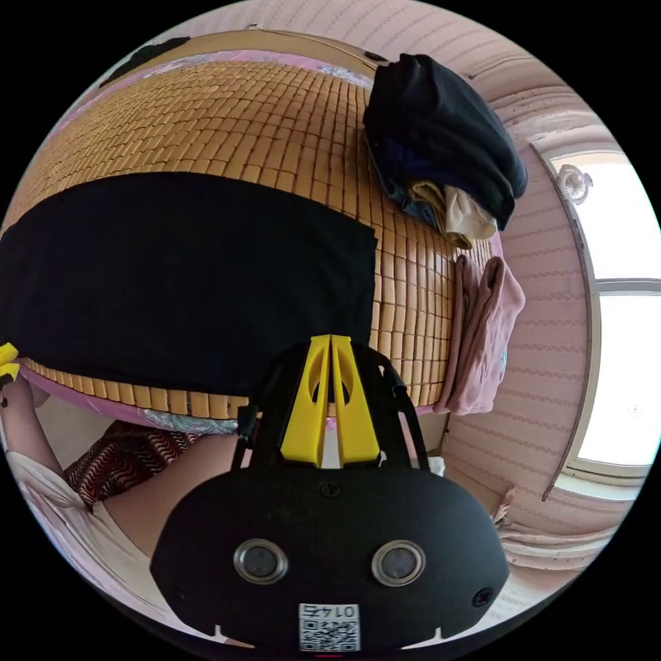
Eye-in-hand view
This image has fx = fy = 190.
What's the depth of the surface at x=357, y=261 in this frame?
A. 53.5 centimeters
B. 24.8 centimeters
B. 24.8 centimeters

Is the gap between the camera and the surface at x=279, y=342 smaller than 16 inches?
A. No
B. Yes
B. Yes

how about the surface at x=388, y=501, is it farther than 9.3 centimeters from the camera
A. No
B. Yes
A. No

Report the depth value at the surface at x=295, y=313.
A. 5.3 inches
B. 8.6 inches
B. 8.6 inches

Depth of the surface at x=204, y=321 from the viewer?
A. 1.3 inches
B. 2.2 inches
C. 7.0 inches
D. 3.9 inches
C. 7.0 inches

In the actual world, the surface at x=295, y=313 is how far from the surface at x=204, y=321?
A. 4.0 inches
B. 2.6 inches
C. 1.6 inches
A. 4.0 inches

